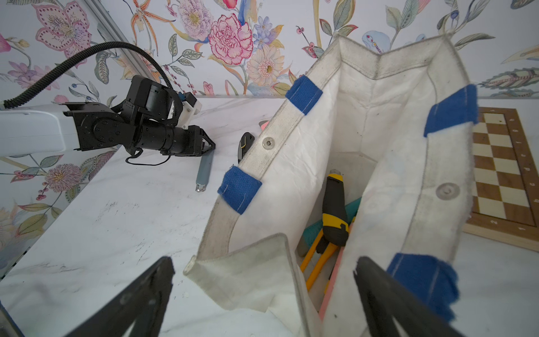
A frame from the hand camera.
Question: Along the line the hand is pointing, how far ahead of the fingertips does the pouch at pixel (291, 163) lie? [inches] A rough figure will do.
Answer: 5 in

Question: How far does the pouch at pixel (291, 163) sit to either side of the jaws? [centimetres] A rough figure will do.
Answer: 3 cm to the right

